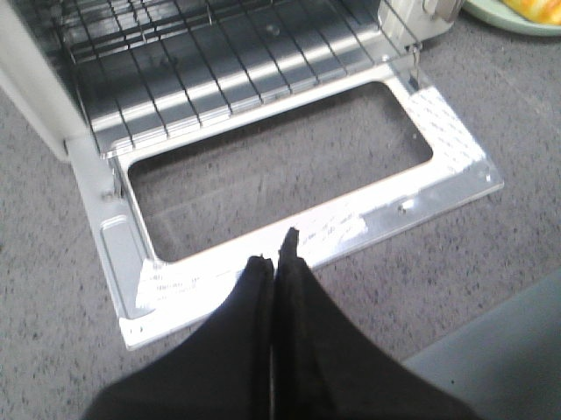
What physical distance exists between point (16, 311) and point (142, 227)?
10.7 cm

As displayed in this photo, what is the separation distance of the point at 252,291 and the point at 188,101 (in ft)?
0.88

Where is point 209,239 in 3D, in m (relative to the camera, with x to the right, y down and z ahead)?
(-0.056, 0.038, 0.330)

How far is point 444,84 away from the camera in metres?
0.41

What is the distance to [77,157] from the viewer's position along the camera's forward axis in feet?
1.03

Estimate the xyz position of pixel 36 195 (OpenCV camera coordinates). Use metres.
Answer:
(-0.195, 0.004, 0.344)

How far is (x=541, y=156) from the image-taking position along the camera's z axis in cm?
37.6

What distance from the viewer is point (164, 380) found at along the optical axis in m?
0.06

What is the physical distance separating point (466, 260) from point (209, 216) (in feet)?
0.66

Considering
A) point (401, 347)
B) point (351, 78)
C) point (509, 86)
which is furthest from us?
point (509, 86)

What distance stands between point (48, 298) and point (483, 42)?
455 mm

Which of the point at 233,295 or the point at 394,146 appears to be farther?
the point at 394,146

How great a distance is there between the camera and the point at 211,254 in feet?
0.95

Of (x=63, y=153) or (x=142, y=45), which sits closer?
(x=63, y=153)

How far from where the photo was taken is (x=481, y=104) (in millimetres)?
402

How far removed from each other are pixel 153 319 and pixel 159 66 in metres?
0.20

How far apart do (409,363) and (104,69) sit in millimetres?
321

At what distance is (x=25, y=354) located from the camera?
11.34 inches

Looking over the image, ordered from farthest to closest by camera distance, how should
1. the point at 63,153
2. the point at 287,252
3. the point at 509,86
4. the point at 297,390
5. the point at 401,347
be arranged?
the point at 509,86 > the point at 63,153 > the point at 401,347 > the point at 287,252 > the point at 297,390

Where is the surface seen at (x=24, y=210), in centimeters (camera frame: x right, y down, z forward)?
(-20.0, 1.5, 33.8)

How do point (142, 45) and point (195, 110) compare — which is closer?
point (195, 110)

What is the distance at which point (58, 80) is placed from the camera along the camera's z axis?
277 mm

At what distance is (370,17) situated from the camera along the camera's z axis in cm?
38.8
